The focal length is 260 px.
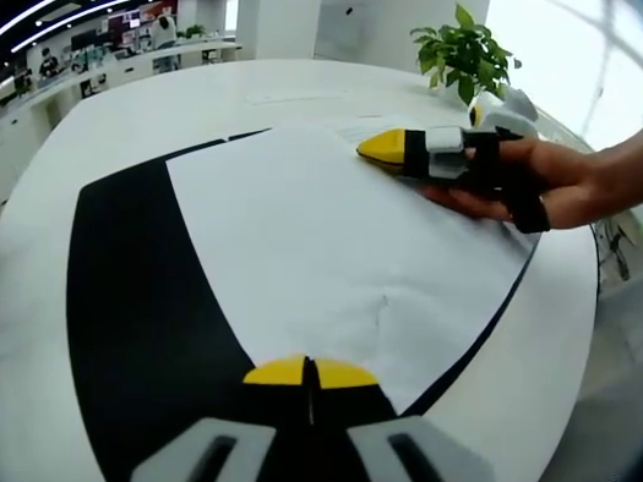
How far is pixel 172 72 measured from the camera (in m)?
0.632

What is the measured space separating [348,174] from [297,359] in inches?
7.11

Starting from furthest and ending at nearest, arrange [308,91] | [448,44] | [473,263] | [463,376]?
1. [448,44]
2. [308,91]
3. [473,263]
4. [463,376]

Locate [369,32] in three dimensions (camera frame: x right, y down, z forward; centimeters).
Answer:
(60.0, -243.7, 225.5)

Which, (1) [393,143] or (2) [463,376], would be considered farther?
(1) [393,143]

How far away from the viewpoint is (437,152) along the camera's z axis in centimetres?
18.8

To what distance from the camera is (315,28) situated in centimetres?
221.9

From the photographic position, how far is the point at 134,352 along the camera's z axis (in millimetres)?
104

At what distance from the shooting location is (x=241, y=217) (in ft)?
0.609

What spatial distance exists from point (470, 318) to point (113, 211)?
295mm

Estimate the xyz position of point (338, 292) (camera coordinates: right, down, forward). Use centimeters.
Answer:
(1.0, 3.1, 15.0)

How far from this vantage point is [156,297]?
13.1cm

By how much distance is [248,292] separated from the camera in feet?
0.469

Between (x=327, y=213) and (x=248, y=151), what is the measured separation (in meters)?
0.123

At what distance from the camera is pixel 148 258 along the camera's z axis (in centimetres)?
14.8

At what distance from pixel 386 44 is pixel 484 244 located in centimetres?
304.7

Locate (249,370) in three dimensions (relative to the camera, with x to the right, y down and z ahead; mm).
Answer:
(-35, 65, 114)

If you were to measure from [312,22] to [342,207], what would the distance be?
122.43 inches

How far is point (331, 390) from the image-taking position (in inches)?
3.32

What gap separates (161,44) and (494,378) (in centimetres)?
462.6

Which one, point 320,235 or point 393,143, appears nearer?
point 320,235

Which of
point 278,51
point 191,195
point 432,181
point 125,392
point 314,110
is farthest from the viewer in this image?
point 278,51

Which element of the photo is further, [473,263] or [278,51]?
[278,51]
